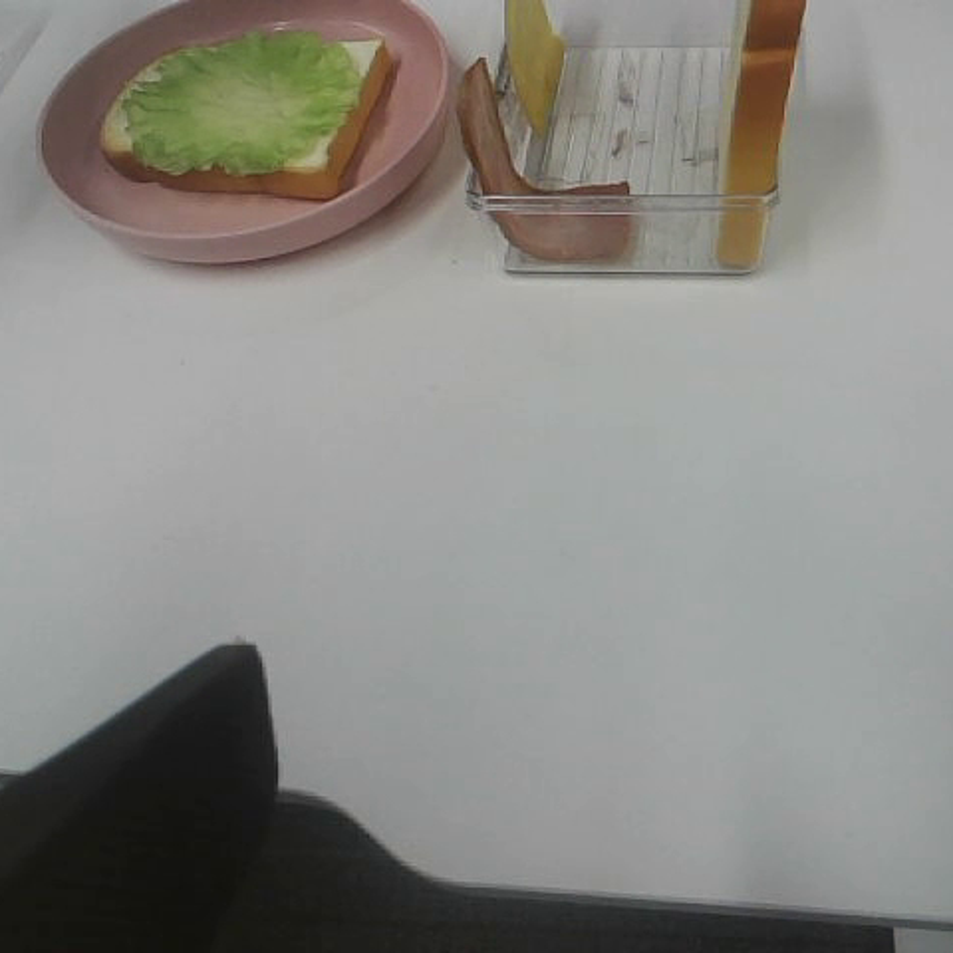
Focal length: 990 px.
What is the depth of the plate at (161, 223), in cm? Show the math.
True size ≈ 19.5 cm
Edges: (38, 132), (443, 132)
Size in pixels = 443 − 38 = 405 px
Distance from the camera = focal length × true size ÷ size in pixels = 990 × 19.5 ÷ 405 = 47.7 cm
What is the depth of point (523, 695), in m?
0.34
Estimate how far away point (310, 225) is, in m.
0.45
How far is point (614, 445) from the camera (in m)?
0.40
